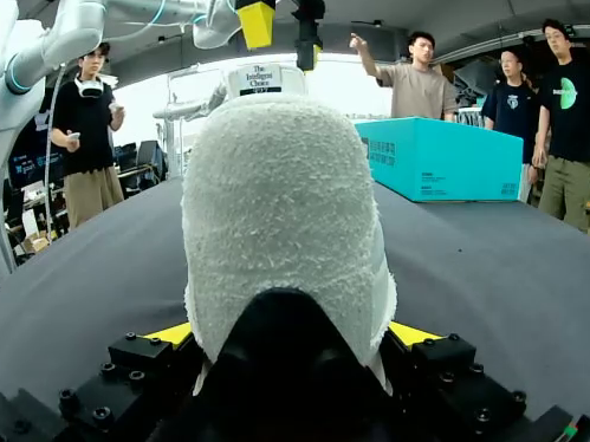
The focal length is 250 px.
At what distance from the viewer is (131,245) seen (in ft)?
0.89

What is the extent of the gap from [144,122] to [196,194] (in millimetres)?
5294

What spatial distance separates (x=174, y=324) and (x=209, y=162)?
129 mm

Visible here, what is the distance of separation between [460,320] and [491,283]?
65mm

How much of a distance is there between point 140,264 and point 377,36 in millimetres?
5322

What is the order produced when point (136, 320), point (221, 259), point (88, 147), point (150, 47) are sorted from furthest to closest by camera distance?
point (150, 47)
point (88, 147)
point (136, 320)
point (221, 259)

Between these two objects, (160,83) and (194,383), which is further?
(160,83)

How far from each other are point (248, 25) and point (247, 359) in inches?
8.28

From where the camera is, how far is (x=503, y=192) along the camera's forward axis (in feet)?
1.24

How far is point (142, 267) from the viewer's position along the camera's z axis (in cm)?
21.6

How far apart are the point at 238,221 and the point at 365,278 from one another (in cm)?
4.0

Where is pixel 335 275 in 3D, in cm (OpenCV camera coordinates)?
(1.1, 1.4, 6.4)

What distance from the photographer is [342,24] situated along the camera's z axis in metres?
3.61

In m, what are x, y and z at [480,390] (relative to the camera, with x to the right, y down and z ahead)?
(0.053, 0.047, 0.042)

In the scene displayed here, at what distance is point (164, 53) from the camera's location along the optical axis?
3.67 m

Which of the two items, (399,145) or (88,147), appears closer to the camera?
(399,145)

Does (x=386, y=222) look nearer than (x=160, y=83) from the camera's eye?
Yes

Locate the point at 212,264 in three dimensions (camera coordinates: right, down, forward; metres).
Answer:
(-0.023, 0.012, 0.064)

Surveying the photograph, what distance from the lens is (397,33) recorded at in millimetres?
3590

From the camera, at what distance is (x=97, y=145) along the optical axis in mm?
1090

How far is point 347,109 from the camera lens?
3.99 m

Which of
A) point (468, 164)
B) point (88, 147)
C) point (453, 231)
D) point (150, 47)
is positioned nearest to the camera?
point (453, 231)

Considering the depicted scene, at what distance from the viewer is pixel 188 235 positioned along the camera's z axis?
6.9 centimetres
